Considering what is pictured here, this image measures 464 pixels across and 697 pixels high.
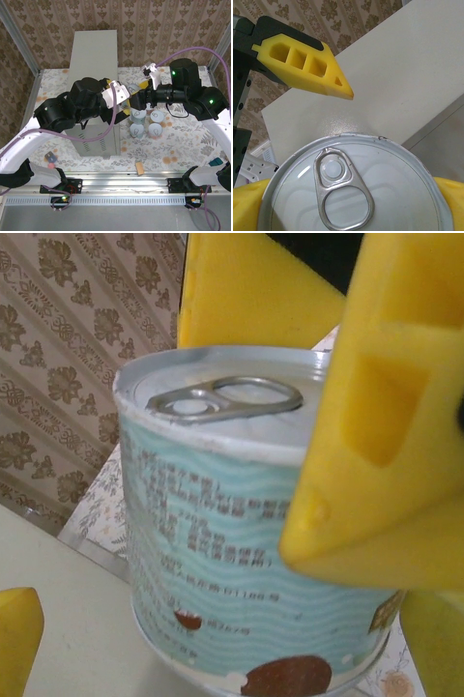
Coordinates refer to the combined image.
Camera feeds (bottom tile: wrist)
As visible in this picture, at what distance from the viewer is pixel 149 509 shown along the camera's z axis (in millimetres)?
71

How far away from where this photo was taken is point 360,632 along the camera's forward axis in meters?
0.076

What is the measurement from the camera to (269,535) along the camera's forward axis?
0.061 m

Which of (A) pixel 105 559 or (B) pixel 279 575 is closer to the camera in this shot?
(B) pixel 279 575

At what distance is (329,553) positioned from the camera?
0.159ft

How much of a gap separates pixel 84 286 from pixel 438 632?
0.717 metres

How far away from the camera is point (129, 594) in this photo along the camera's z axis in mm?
174

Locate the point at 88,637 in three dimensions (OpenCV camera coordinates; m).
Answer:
(-0.067, 0.080, 0.171)

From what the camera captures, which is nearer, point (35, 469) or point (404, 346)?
point (404, 346)

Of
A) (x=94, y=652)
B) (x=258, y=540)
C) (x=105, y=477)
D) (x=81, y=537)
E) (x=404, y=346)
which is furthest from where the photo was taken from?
(x=105, y=477)

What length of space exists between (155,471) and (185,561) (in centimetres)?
1.8

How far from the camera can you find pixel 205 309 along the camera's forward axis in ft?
0.366

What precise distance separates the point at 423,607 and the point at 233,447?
0.209 feet

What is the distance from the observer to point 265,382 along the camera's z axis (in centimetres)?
8.8

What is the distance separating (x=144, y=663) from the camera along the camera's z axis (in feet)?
0.510

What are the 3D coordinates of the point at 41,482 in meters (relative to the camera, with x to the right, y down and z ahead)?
(-0.344, 0.032, 0.658)

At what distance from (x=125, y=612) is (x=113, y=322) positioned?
2.139ft

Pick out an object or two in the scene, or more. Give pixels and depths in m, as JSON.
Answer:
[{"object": "pale blue can", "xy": [238, 524], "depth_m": 0.062}]
